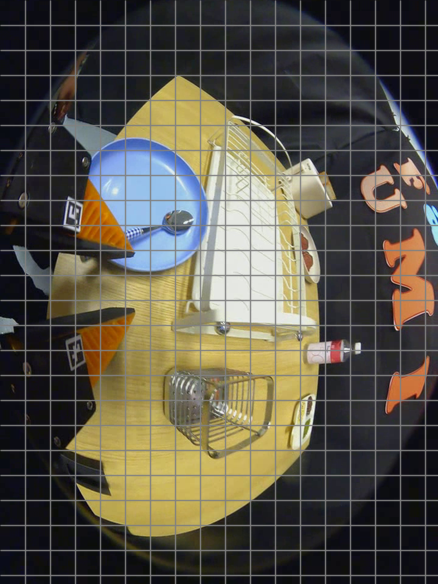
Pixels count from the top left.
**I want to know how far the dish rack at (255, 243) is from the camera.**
approx. 37.1 centimeters

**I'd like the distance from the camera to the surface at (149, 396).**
approx. 18.2 centimeters

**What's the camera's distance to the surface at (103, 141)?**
approx. 73.6 centimeters

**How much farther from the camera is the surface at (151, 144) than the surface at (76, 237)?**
approx. 13.8 centimeters

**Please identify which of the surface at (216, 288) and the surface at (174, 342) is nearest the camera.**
the surface at (174, 342)

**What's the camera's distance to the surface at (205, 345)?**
approx. 25.1 centimeters

